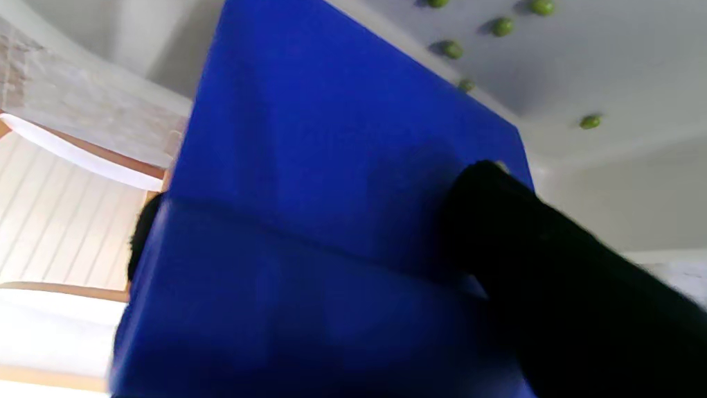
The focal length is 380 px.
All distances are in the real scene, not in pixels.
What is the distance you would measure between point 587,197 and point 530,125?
0.044m

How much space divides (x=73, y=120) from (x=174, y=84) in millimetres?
215

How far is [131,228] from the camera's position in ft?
0.987

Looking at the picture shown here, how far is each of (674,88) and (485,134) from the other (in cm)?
5.6

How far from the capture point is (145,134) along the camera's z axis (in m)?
0.255

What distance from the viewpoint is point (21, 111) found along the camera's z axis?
0.867ft

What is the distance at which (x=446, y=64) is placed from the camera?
12.8 centimetres

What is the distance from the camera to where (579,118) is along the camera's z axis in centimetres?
14.4

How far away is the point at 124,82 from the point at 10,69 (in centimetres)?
17.3

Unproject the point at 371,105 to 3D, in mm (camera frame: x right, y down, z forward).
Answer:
(5, -25, 103)

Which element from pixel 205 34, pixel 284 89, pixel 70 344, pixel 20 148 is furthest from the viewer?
pixel 20 148

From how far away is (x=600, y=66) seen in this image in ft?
0.392

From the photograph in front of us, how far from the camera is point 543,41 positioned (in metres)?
0.114

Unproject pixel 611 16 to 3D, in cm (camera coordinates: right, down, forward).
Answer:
(6.7, -4.7, 10.3)

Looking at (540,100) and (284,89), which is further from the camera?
(540,100)

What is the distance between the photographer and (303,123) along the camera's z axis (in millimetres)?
87

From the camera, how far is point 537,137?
159 millimetres

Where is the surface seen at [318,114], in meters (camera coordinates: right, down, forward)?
(-0.009, -0.020, 0.091)

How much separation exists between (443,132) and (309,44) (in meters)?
0.047

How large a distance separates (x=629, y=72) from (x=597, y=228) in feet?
0.226

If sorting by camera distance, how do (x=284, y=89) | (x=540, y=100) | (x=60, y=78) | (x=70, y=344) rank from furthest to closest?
(x=70, y=344) > (x=60, y=78) > (x=540, y=100) > (x=284, y=89)

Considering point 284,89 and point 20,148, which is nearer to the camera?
point 284,89
